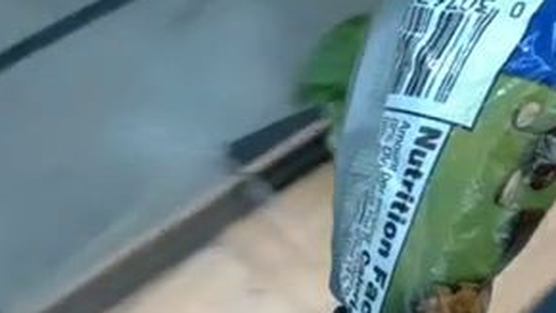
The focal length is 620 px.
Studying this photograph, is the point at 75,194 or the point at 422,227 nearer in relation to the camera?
the point at 422,227

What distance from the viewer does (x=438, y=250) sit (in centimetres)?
7.2

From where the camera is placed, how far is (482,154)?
71 millimetres

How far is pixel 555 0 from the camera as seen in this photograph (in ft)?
0.236

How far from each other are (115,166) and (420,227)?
1556 mm

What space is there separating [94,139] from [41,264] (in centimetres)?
36.0

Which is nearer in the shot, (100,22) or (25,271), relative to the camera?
(25,271)

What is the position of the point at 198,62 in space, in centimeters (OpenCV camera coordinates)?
(-21.8, -25.6, 176.9)

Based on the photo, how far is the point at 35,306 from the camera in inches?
17.21

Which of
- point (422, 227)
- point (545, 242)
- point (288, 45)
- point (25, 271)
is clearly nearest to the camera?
point (422, 227)

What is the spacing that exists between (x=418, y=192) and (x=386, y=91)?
0.052 feet

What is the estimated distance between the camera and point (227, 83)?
171.6 cm

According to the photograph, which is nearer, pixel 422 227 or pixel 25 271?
pixel 422 227

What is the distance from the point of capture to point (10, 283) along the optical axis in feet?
4.578

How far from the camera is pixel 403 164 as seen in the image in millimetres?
77

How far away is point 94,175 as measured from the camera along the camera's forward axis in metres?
1.559

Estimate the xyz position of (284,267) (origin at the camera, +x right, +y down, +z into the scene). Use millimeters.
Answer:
(5, 85, 467)

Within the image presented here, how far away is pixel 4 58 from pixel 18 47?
0.051m

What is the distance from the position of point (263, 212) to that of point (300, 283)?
6.9cm

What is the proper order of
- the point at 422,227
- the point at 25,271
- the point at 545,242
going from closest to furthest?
the point at 422,227 < the point at 545,242 < the point at 25,271

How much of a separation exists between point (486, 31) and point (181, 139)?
1560 mm

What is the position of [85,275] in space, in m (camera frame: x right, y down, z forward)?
(-0.140, 0.087, 0.450)

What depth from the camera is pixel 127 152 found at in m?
1.595
